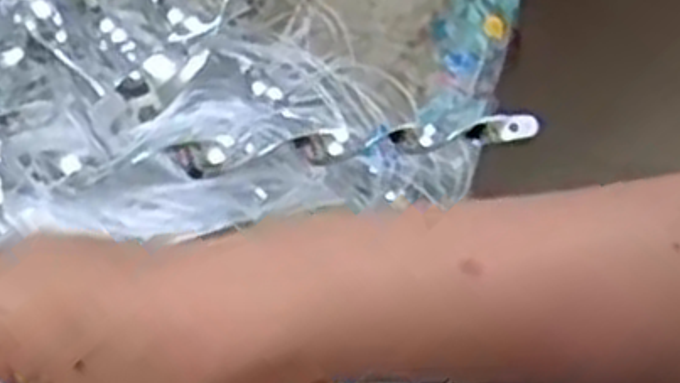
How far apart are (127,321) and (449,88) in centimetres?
24.2

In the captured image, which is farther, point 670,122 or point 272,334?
point 670,122

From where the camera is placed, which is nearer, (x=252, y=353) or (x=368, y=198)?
(x=252, y=353)

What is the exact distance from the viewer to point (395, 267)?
0.352 meters

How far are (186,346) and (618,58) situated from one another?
4.510 ft

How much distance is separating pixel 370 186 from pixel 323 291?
0.161 m

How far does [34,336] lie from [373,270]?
9.5cm

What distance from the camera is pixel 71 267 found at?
1.156 feet

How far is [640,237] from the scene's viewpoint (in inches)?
14.07

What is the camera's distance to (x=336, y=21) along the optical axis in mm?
562

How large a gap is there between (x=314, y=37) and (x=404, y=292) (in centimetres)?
23.0

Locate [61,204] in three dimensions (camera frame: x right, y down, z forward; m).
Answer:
(-0.113, 0.005, 0.502)

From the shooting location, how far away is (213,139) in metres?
0.501

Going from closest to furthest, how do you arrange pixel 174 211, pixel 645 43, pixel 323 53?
pixel 174 211, pixel 323 53, pixel 645 43

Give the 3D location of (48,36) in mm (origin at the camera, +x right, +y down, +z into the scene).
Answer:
(-125, -67, 523)

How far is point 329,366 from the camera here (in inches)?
13.84

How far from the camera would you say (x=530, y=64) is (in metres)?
1.692

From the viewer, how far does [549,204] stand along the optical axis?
0.364m

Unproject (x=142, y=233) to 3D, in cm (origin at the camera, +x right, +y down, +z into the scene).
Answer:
(-7.9, 1.6, 49.3)

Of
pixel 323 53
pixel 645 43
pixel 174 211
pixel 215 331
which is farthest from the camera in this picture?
pixel 645 43

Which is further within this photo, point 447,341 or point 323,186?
point 323,186

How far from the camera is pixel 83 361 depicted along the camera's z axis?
33.8 centimetres

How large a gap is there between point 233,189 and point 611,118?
127.4 cm
